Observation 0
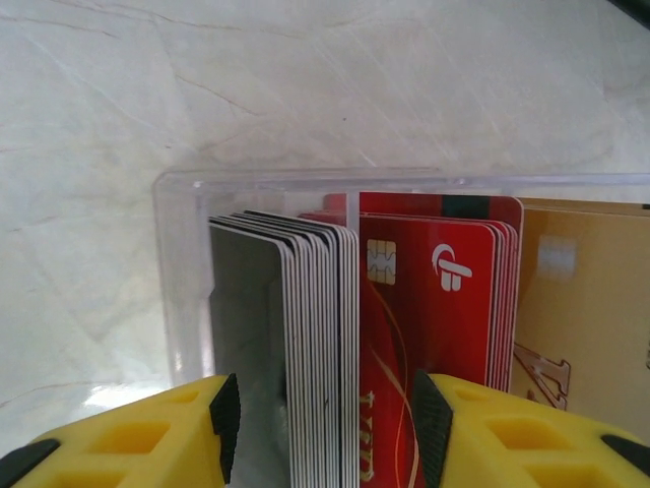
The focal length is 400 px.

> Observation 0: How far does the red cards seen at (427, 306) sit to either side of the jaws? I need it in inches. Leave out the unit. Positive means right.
0.9
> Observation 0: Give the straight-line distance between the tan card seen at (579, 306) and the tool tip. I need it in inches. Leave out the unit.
2.4
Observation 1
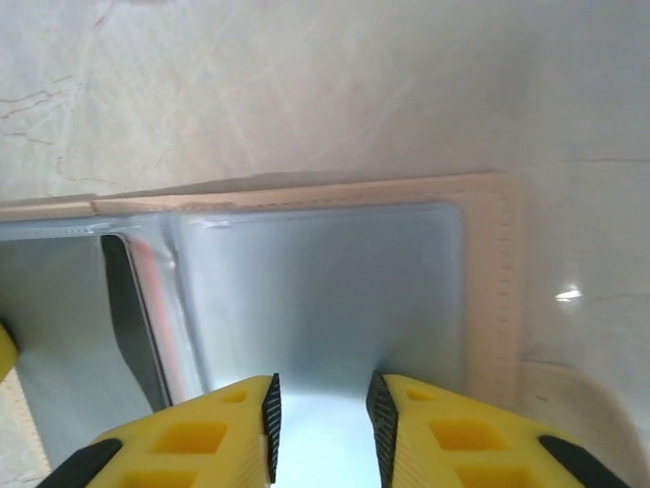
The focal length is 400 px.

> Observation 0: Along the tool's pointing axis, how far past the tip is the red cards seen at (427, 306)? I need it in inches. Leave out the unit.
0.4
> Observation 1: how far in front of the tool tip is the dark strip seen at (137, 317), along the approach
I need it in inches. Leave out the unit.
1.0
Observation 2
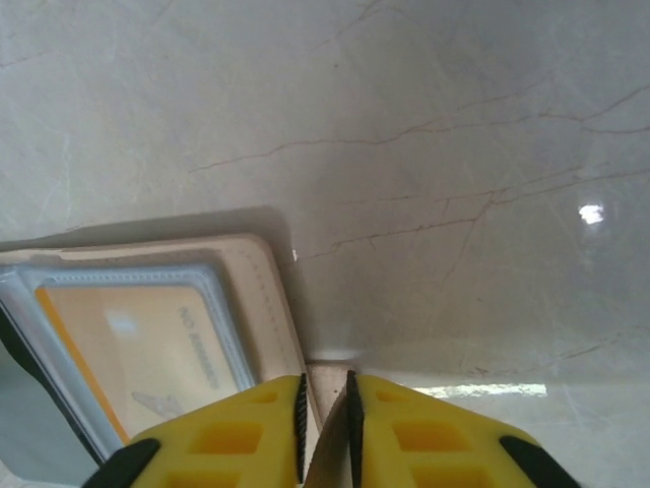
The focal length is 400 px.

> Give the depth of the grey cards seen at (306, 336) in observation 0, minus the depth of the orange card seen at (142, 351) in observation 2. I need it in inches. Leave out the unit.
-1.0
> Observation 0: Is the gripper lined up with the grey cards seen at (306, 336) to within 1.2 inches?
Yes.
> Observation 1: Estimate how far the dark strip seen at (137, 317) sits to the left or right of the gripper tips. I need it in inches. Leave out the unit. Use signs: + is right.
-2.1
